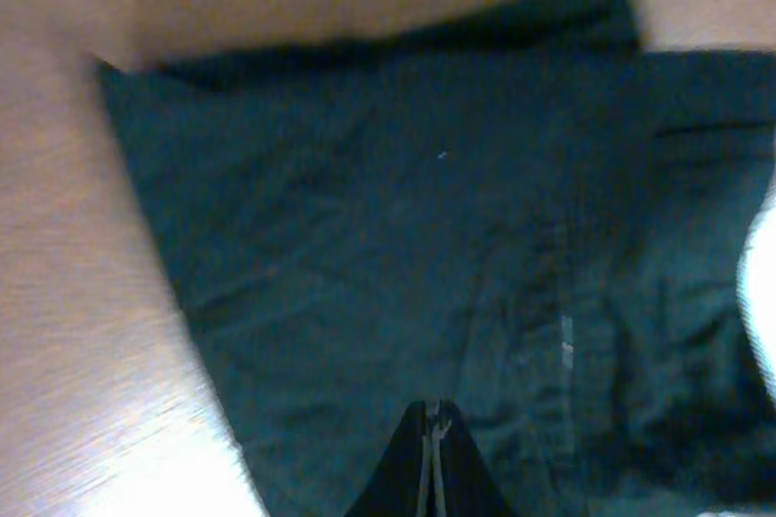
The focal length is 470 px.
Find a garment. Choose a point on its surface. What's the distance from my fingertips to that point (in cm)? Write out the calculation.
Where the fingertips would meet: at (433, 424), depth ≈ 9.5 cm
Garment: at (450, 201), depth ≈ 23.8 cm
Forward = object depth - fingertip depth = 23.8 - 9.5 = 14.3 cm
Right of the fingertips ≈ 0.7 cm
Down from the fingertips ≈ -6.3 cm
Total distance = √(forward² + right² + down²) = √(14.3² + 0.7² + (-6.3)²) = 15.6 cm
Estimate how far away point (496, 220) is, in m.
0.244
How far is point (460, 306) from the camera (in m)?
0.252
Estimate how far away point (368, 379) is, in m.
0.253
